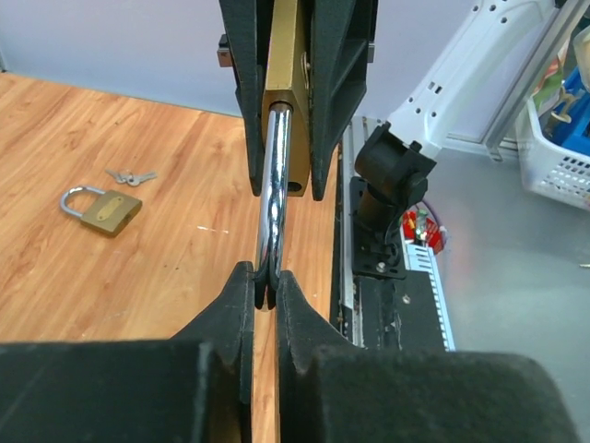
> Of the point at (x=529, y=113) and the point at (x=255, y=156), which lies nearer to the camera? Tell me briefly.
The point at (x=255, y=156) is nearer.
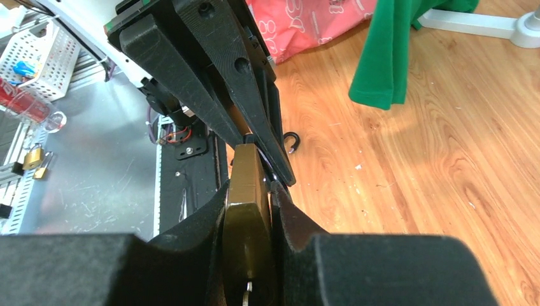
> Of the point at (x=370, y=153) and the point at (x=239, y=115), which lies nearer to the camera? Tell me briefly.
The point at (x=239, y=115) is nearer.
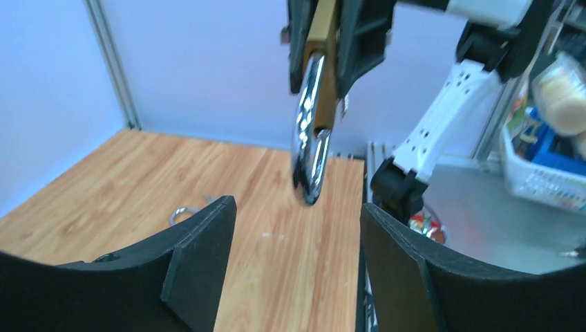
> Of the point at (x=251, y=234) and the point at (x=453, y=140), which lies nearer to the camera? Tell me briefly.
The point at (x=251, y=234) is nearer.
